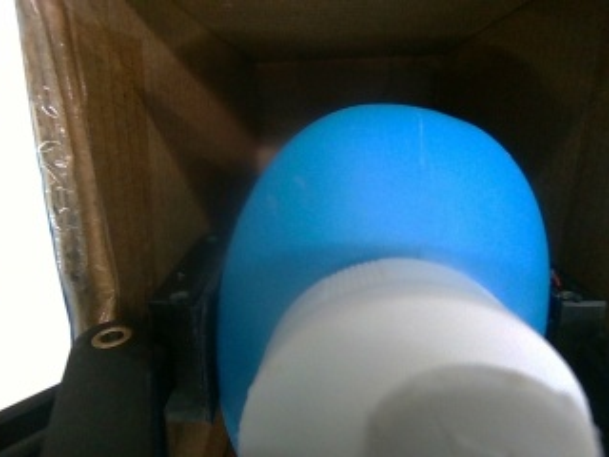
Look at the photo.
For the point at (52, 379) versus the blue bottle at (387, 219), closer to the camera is the blue bottle at (387, 219).
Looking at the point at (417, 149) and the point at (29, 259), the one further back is the point at (29, 259).
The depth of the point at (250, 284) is 3.0 in.
